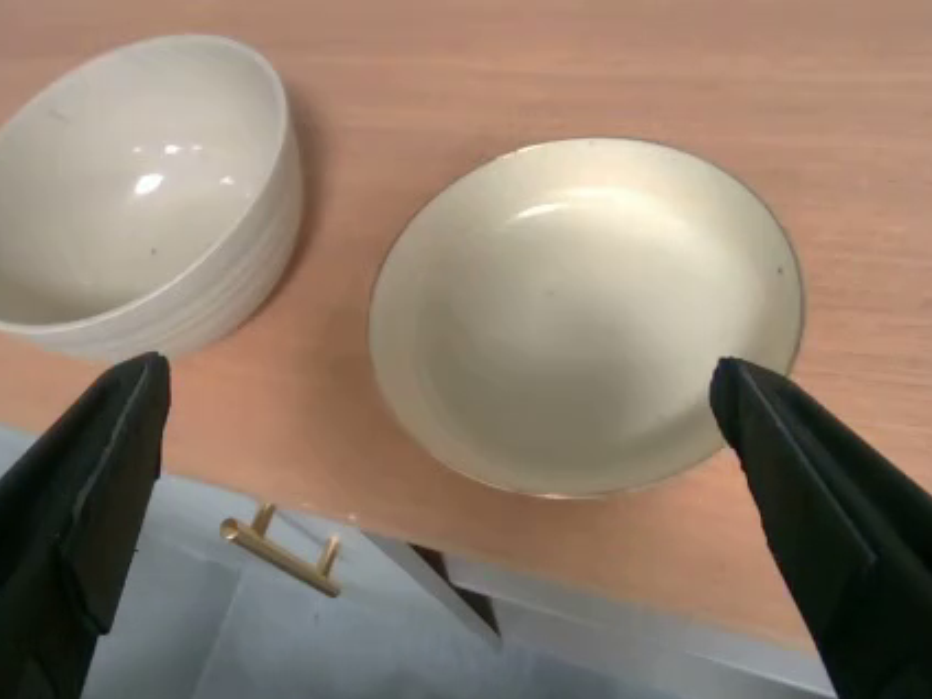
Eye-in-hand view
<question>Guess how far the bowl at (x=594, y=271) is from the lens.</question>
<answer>It's 30.4 centimeters away.</answer>
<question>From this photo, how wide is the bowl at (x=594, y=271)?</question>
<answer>Looks like 16.8 centimeters.</answer>
